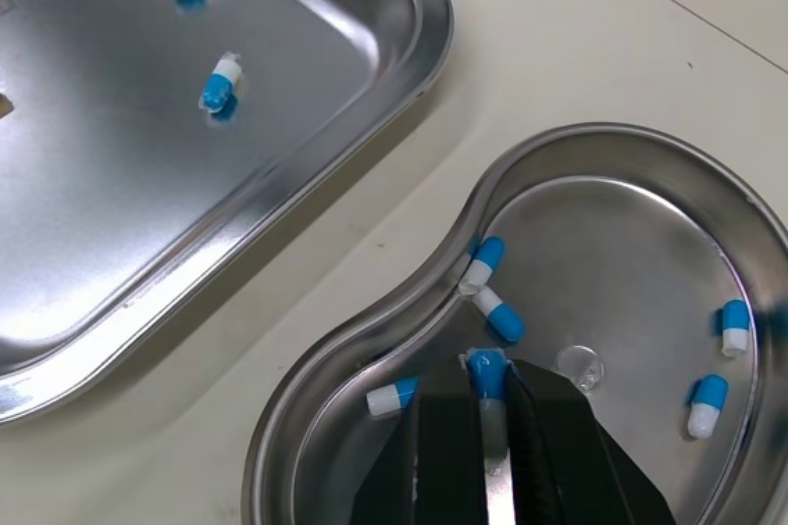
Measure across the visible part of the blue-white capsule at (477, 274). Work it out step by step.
Real span ~ 2.1 cm
Edge pixels: (466, 295), (498, 238)
Span in pixels = sqrt((498 - 466)**2 + (295 - 238)**2) = 65 px
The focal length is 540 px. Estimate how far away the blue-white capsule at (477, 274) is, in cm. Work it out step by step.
Depth = focal length * real span / span in pixels = 540 * 2.1 / 65 = 17.4 cm
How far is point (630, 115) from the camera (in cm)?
21.4
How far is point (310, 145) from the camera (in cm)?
16.2
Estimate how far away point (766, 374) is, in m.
0.171
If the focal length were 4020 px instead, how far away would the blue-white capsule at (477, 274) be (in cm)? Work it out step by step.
Depth = focal length * real span / span in pixels = 4020 * 2.1 / 65 = 129.9 cm
